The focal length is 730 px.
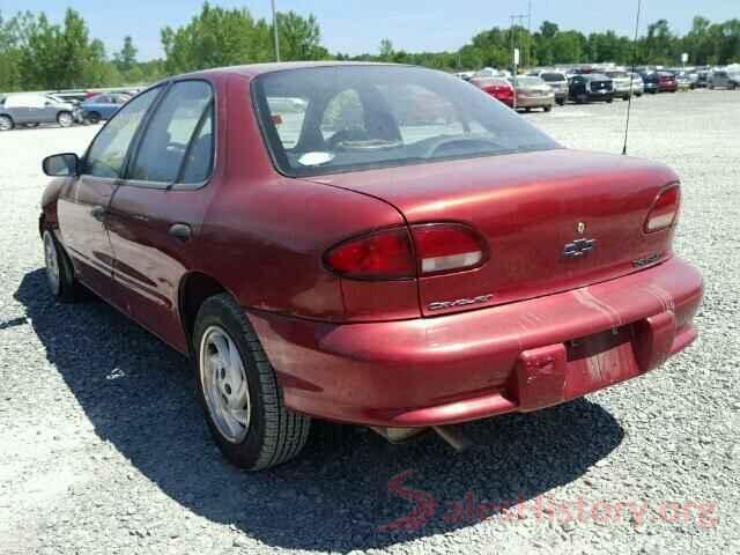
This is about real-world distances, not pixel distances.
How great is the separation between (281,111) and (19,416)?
1.99 metres

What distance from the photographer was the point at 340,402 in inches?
93.0

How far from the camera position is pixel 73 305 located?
17.4 feet

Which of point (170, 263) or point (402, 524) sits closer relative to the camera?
point (402, 524)

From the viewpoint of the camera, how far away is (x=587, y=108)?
32875 mm

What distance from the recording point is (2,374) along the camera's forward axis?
407 cm

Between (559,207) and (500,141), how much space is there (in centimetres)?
77

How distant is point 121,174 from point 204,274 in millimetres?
1280

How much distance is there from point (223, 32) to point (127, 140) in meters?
67.6

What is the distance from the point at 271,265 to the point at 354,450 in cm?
102

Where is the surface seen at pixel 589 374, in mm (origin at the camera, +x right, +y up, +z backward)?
(750, -330, -2488)

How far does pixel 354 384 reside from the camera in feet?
7.48

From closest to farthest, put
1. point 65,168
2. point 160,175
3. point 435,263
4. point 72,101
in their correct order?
point 435,263 < point 160,175 < point 65,168 < point 72,101

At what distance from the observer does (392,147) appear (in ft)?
9.55

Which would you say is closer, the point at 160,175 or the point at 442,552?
the point at 442,552

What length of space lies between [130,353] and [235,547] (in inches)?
83.3

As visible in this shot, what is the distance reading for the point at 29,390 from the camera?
12.6ft

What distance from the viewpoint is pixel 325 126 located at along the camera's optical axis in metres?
3.05

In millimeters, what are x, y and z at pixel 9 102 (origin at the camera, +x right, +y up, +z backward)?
(-15779, 7674, -31859)

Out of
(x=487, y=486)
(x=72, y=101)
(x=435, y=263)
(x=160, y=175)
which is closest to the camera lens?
(x=435, y=263)

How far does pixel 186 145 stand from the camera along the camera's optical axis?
3.26 meters

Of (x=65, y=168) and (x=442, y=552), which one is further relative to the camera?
(x=65, y=168)

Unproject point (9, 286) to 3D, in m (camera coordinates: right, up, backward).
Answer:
(-2.93, -0.07, -5.91)
